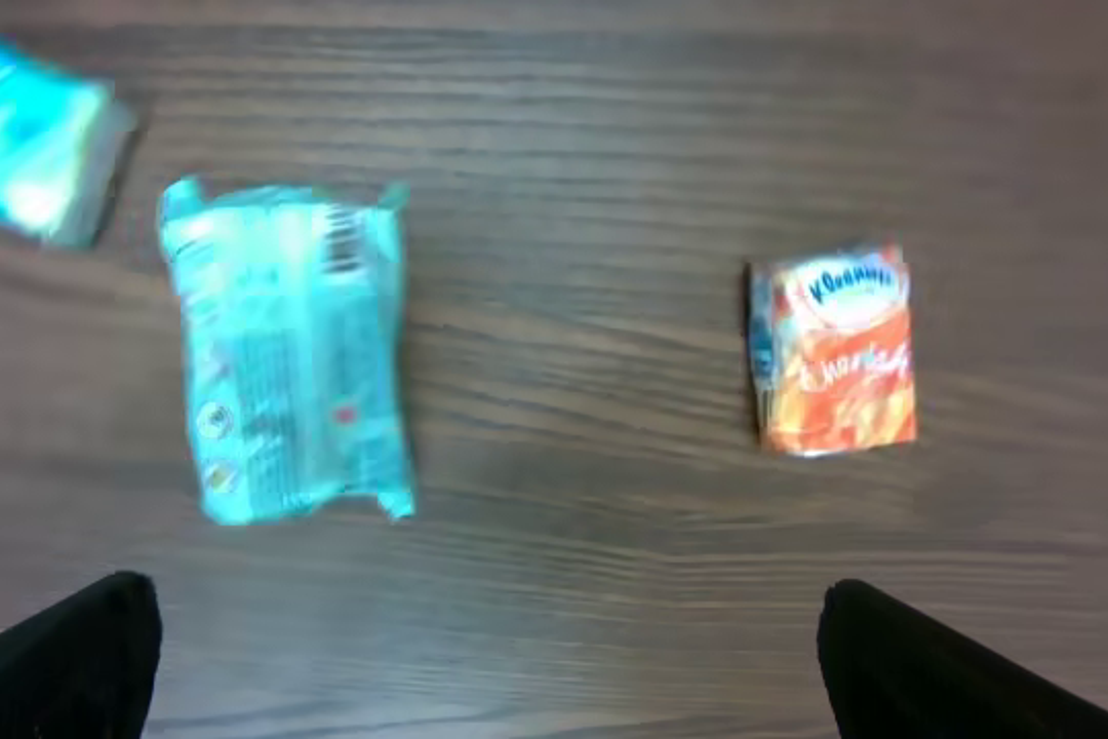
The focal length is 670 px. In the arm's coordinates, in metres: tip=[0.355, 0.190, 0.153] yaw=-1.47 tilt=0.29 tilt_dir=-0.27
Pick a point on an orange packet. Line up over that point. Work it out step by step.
Orange packet: at (829, 300)
Going straight down, the gripper lands at: (459, 393)
Gap right in the image ~ 0.132 m
Gap up in the image ~ 0.036 m
Image right, in the arm's axes = (cos(yaw), sin(yaw)) = (cos(-1.47), sin(-1.47)) = (0.101, -0.995)
Image up, in the arm's axes = (-sin(yaw), cos(yaw)) = (0.995, 0.101)
Move = gap right * image right + gap up * image up = 0.132 * (0.101, -0.995) + 0.036 * (0.995, 0.101) = (0.049, -0.128) m
Target = tip + move = (0.355, 0.190) + (0.049, -0.128) = (0.404, 0.062) m
Length of the move = sqrt(0.049**2 + (-0.128)**2) = 0.137 m
Already lined up (within 0.02 m)? 0.137 >= 0.02, so no
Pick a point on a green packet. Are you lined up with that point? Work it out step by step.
Green packet: at (284, 255)
Going straight down, the gripper lands at: (459, 393)
Gap right in the image ~ -0.057 m
Gap up in the image ~ 0.051 m
Image right, in the arm's axes = (cos(yaw), sin(yaw)) = (cos(-1.47), sin(-1.47)) = (0.101, -0.995)
Image up, in the arm's axes = (-sin(yaw), cos(yaw)) = (0.995, 0.101)
Move = gap right * image right + gap up * image up = -0.057 * (0.101, -0.995) + 0.051 * (0.995, 0.101) = (0.045, 0.062) m
Target = tip + move = (0.355, 0.190) + (0.045, 0.062) = (0.400, 0.252) m
Length of the move = sqrt(0.045**2 + 0.062**2) = 0.077 m
Lined up (within 0.02 m)? 0.077 >= 0.02, so no
